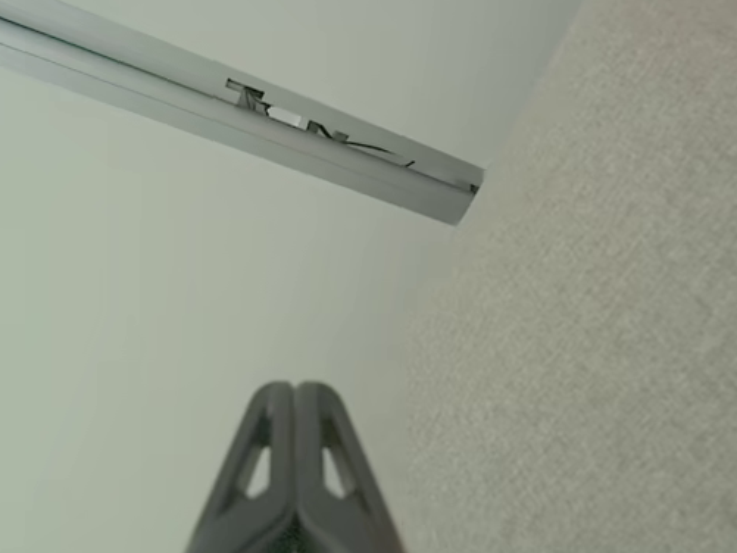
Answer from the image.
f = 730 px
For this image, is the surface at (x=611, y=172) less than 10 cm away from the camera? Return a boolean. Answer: False
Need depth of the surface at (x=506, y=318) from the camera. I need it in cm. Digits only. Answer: 32.0
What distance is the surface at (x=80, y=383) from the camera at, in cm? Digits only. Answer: 79.9
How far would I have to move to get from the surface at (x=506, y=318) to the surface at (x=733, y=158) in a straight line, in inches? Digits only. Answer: 4.6
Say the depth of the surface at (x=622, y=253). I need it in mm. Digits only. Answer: 257
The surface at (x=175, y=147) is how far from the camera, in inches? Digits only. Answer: 27.0
